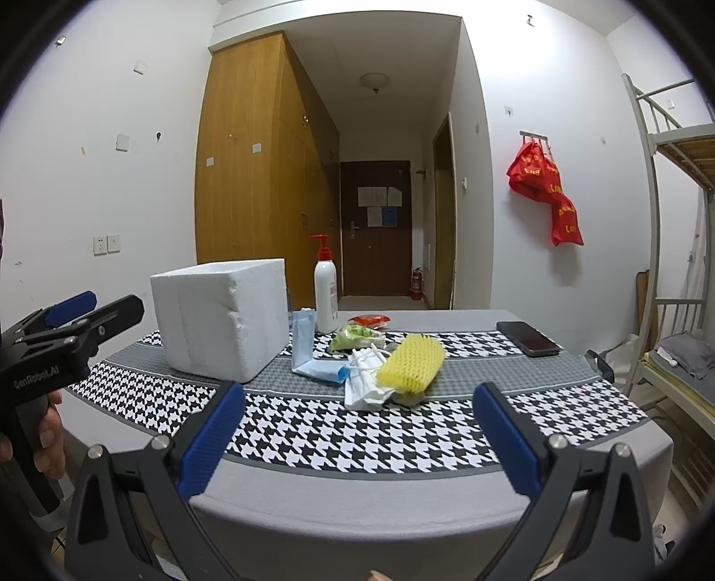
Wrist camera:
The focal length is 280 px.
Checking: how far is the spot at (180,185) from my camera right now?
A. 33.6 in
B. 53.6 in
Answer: B
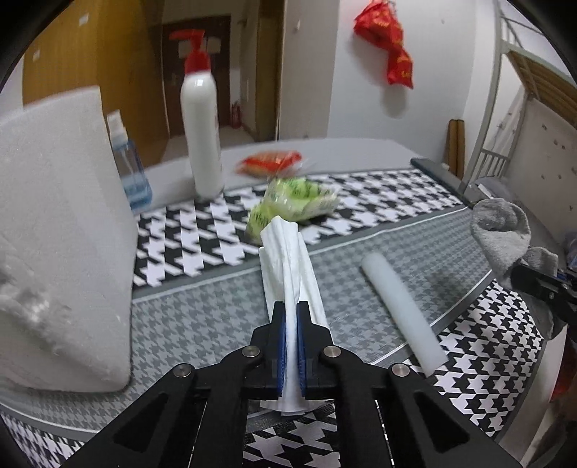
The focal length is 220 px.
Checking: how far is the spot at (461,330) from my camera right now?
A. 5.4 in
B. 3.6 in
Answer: A
